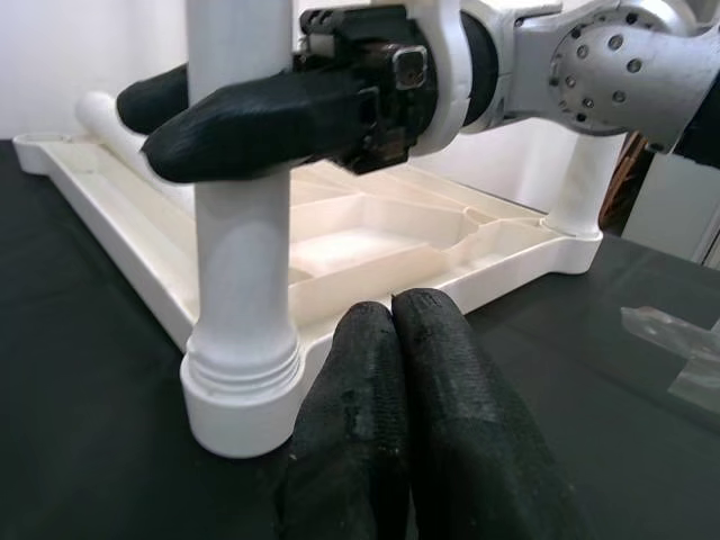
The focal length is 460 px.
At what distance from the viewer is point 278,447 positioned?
0.19 meters

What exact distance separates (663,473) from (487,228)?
200mm

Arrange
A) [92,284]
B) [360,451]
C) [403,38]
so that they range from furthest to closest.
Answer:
[92,284] → [403,38] → [360,451]

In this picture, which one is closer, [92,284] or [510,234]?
[92,284]

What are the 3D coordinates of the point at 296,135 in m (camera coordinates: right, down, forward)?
(-0.018, -0.036, 0.121)

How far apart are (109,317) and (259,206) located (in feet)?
0.52

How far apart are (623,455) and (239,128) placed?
228 millimetres

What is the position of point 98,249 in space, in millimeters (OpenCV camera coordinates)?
(-186, -15, 318)

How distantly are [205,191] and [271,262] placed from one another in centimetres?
3.3

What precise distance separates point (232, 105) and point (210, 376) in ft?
0.33

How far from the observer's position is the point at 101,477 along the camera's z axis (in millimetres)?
170

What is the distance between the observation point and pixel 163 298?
232 millimetres

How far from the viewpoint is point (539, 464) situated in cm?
5.5

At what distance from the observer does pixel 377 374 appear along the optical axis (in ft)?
0.22

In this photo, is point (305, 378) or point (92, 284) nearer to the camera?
point (305, 378)

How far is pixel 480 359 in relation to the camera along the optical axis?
0.07 meters

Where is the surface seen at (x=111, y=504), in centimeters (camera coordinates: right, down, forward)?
(-8.9, 8.3, 16.1)

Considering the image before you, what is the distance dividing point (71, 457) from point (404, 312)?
16.6cm

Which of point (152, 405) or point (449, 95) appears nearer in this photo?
point (449, 95)

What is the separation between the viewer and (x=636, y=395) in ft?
0.86

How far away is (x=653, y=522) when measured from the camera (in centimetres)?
19.0

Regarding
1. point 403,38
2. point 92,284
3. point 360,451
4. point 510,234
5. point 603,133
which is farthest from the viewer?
point 510,234

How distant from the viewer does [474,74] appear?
175mm
